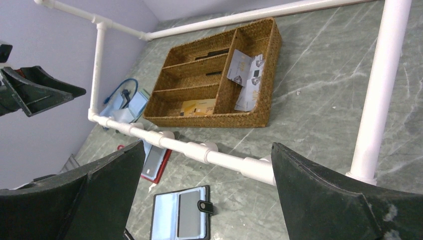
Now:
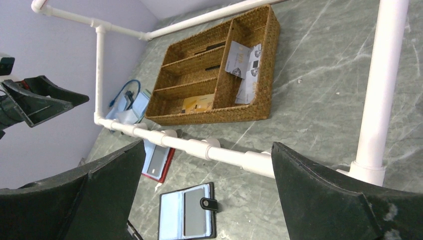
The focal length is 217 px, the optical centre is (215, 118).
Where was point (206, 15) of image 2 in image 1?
[209, 21]
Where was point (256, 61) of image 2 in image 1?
[257, 71]
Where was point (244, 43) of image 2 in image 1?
[246, 52]
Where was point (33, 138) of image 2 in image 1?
[23, 131]
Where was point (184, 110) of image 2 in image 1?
[182, 113]
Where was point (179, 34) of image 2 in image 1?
[181, 38]
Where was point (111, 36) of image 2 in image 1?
[112, 33]
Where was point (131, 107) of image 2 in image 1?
[127, 106]
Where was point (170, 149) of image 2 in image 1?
[167, 150]
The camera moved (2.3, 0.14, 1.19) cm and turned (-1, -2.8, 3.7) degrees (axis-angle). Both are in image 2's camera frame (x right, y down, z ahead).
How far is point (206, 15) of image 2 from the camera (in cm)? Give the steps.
In image 1: (209, 21)
Lens distortion: small
Corrected for the turn = (209, 21) rotated by (1, 2.8, -3.7) degrees = (213, 17)
Disparity in x = 213 − 206 = 7 px, too small to triangulate
Depth by eye ≈ 69.6 cm
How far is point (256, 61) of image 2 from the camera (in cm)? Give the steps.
In image 1: (257, 71)
Lens distortion: small
Corrected for the turn = (257, 71) rotated by (1, 2.8, -3.7) degrees = (265, 64)
Disparity in x = 265 − 256 = 9 px, too small to triangulate
Depth by eye ≈ 50.0 cm
